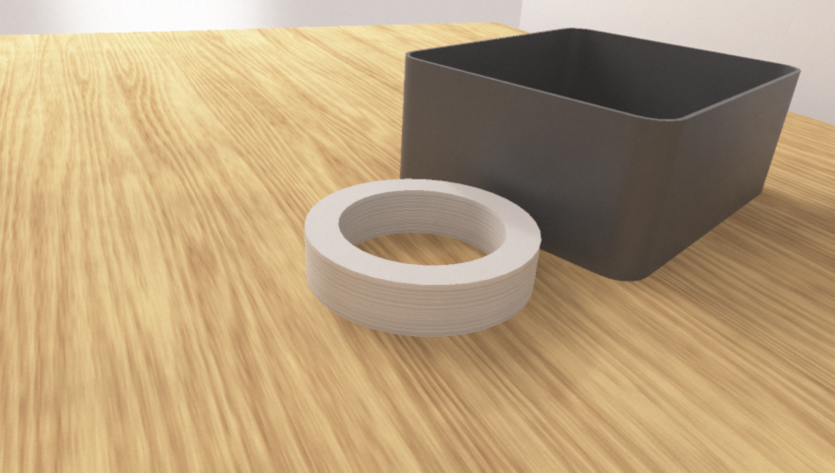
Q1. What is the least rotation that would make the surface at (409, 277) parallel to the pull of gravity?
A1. 90 degrees

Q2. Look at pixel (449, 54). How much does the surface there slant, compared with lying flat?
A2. 90 degrees

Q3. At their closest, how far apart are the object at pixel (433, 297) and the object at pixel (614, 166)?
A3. 0.008 m

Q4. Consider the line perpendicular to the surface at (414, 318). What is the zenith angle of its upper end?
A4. 90 degrees

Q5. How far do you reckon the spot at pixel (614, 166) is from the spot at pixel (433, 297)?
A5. 0.104 m

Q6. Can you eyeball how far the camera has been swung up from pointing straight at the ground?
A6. 63 degrees

